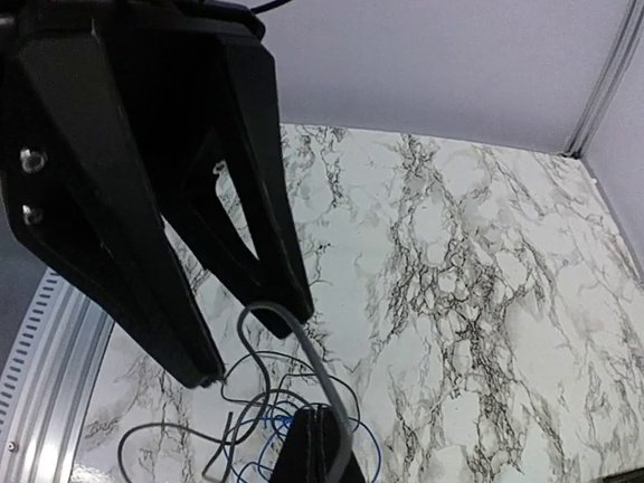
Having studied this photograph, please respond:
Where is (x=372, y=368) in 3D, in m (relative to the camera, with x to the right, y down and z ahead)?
(0.050, 0.124, 0.363)

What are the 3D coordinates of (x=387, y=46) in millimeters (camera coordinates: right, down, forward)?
(107, -313, 563)

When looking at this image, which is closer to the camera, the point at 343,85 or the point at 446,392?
the point at 446,392

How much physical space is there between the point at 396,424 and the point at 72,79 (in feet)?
1.162

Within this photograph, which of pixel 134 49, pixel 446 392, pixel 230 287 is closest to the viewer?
pixel 134 49

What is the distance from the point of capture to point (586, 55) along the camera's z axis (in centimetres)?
52.0

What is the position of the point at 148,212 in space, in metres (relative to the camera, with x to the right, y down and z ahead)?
(-0.033, -0.005, 0.068)

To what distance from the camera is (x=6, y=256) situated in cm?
41.3

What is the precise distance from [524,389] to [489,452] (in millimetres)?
81

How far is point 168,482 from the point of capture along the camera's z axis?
27.7 centimetres

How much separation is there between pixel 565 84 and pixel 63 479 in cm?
91.4

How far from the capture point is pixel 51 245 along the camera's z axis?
85mm

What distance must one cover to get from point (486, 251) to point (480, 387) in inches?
7.21

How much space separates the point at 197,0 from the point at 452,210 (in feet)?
1.512

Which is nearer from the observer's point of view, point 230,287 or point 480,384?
point 230,287

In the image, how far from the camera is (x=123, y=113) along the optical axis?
2.67 inches

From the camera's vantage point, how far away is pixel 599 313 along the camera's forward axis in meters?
0.407

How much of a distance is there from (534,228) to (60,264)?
1.813 feet

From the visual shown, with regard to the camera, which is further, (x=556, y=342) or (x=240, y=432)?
(x=556, y=342)

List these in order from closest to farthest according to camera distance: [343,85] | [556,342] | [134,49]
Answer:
[134,49] → [556,342] → [343,85]

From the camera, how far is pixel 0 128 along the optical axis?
0.231 feet

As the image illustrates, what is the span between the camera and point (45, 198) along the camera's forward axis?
0.271 ft

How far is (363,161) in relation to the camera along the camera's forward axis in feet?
1.839
